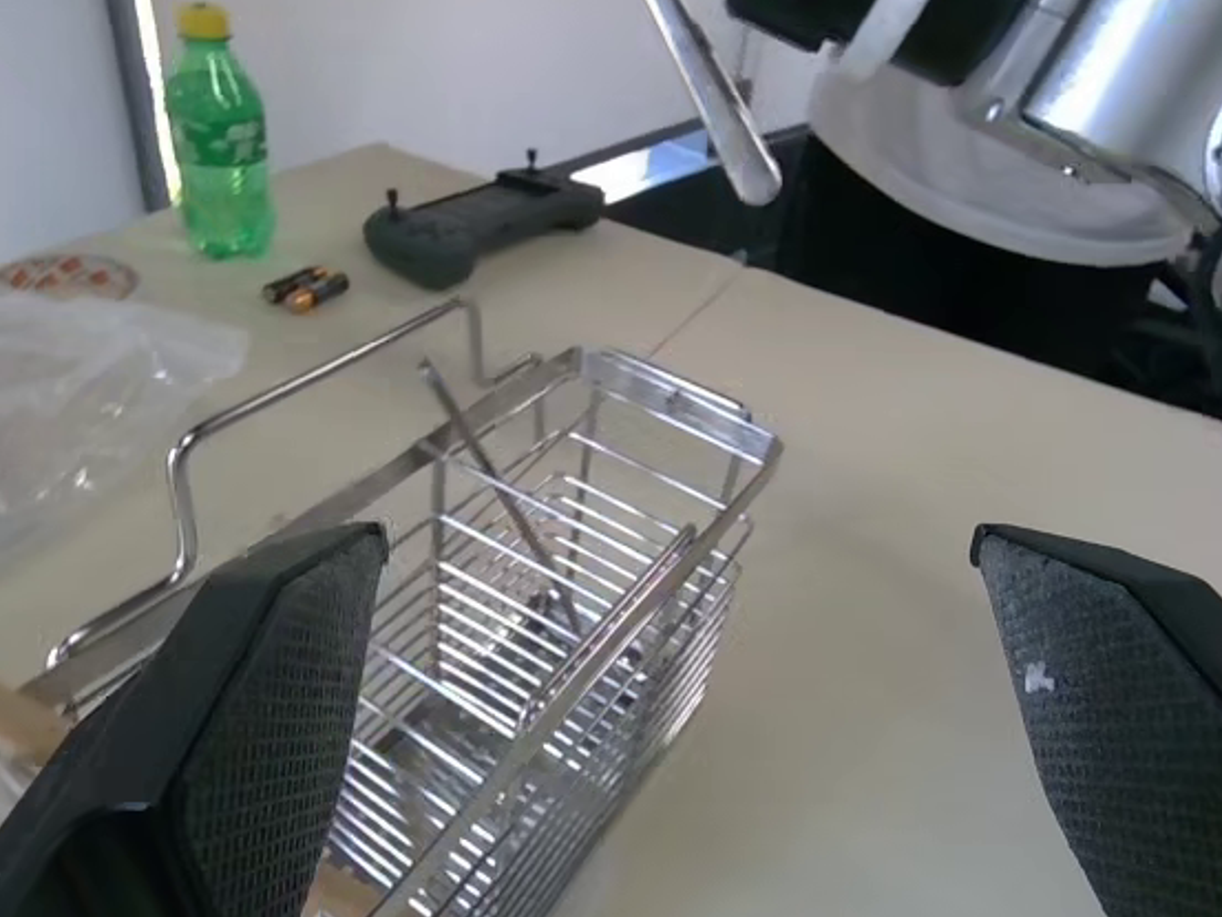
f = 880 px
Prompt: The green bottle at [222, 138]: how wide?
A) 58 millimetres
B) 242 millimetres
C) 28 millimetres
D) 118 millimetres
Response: A

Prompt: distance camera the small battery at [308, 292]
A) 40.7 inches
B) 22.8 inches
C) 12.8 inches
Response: B

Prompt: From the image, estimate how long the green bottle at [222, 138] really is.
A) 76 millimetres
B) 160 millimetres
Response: B

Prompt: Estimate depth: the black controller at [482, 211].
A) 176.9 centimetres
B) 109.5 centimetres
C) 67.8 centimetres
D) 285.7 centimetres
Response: C

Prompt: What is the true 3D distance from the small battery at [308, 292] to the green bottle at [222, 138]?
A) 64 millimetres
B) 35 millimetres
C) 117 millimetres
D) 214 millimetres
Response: C

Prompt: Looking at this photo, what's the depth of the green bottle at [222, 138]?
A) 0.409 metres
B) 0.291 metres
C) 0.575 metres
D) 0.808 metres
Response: C

